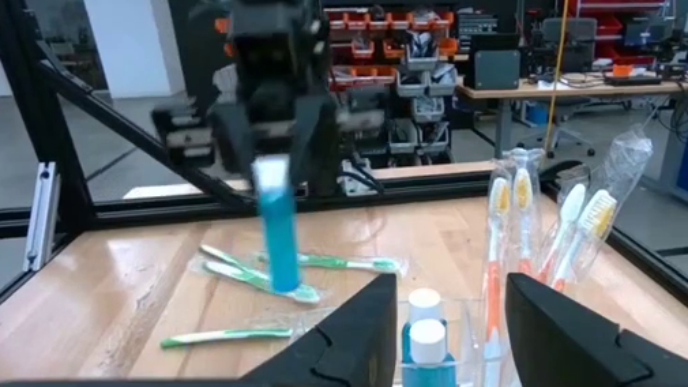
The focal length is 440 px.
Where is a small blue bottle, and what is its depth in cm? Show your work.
Position in the image: (428, 369)
Edges: (403, 379), (455, 379)
Apparent span = 455 - 403 = 52 px
True span ≈ 3.4 cm
Distance = focal length × true span / apparent span = 440 × 3.4 / 52 = 28.8 cm
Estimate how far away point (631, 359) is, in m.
0.064
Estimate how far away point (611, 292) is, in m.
0.478
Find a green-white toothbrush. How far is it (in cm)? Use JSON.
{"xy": [190, 339], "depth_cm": 41.3}
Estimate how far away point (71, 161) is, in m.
0.610
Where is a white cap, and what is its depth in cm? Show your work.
Position in the image: (428, 329)
Edges: (427, 319), (427, 363)
Apparent span = 363 - 319 = 44 px
True span ≈ 2.7 cm
Distance = focal length × true span / apparent span = 440 × 2.7 / 44 = 27.0 cm
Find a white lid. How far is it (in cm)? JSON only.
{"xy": [425, 300], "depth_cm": 30.5}
